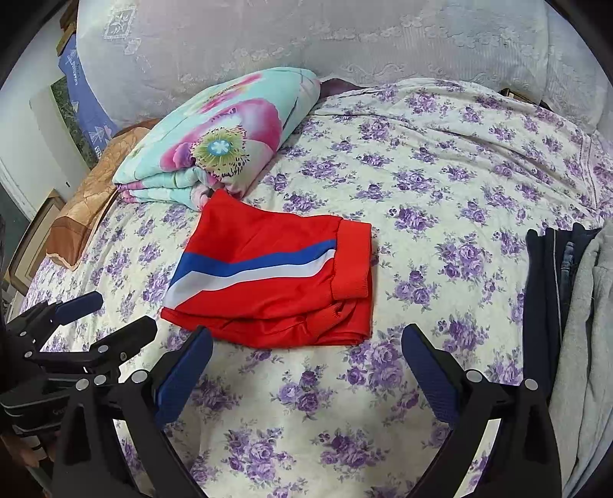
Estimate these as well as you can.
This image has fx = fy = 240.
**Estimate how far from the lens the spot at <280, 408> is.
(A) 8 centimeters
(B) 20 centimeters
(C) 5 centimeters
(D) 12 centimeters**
B

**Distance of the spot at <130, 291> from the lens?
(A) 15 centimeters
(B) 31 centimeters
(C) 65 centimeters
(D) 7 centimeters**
B

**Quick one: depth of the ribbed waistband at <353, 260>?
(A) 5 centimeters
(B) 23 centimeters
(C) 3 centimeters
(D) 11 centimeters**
B

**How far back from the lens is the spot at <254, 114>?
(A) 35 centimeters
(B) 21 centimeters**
A

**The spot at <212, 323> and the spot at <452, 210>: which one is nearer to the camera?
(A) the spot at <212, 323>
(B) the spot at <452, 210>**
A

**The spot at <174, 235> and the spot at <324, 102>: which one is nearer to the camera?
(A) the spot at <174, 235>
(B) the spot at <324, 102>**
A

